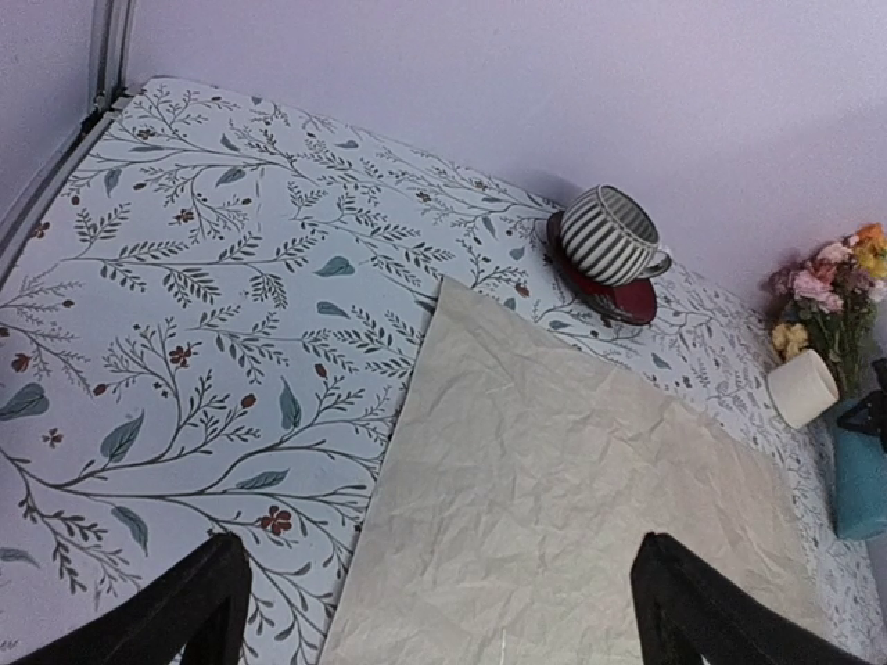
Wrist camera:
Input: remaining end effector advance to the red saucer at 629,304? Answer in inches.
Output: Approx. 14.9in.
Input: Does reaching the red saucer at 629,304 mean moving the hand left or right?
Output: Right, judging by the image.
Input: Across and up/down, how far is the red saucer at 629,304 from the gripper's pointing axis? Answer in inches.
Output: It's 7.9in to the right and 3.8in down in the gripper's frame.
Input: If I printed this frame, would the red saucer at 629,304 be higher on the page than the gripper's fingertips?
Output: Yes.
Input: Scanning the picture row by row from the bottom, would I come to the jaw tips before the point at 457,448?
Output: Yes.
